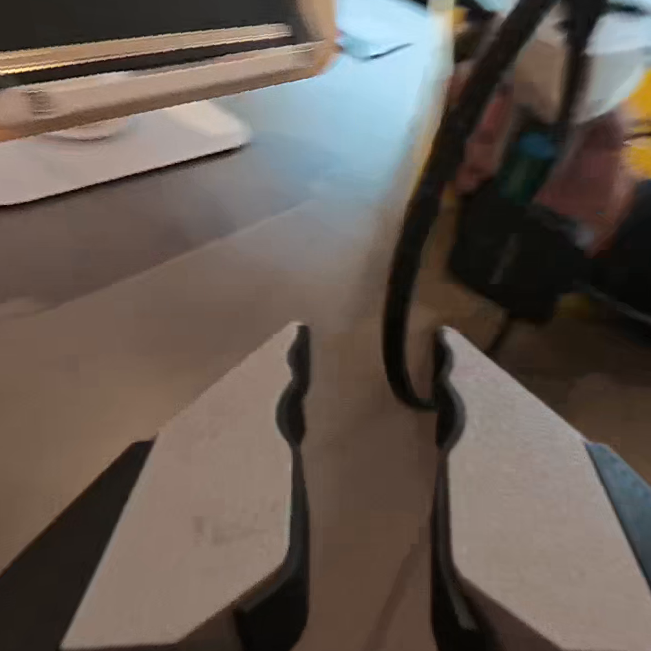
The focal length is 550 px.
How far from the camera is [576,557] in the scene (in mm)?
68

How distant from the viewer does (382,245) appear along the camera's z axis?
42.8 cm

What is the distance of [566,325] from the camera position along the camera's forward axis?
40.2cm

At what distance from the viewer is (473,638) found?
0.07 m

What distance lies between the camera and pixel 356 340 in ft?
1.15

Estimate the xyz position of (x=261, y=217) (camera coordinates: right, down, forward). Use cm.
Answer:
(-4.1, -7.5, 42.2)

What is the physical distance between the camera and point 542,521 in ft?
0.24

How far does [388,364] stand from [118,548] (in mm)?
140

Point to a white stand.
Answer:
(85, 159)

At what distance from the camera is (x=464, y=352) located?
0.12 metres

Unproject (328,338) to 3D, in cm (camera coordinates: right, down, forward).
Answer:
(0.6, 1.1, 34.7)

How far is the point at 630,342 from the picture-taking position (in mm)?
401

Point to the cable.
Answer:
[435, 178]
